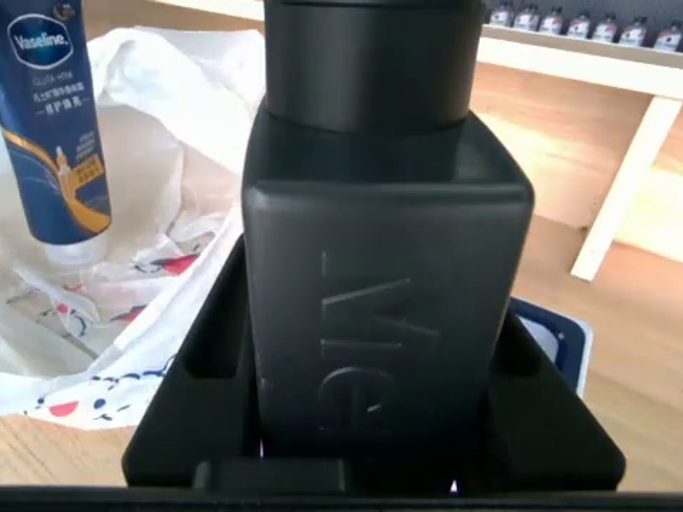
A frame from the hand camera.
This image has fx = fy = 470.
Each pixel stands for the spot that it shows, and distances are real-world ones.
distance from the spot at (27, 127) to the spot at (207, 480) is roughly 29.7 cm
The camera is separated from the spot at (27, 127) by 27.4 cm.
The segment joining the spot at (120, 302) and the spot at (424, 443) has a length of 29.4 cm.
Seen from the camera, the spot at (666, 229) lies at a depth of 46.2 cm.
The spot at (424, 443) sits 7.5 cm from the camera.
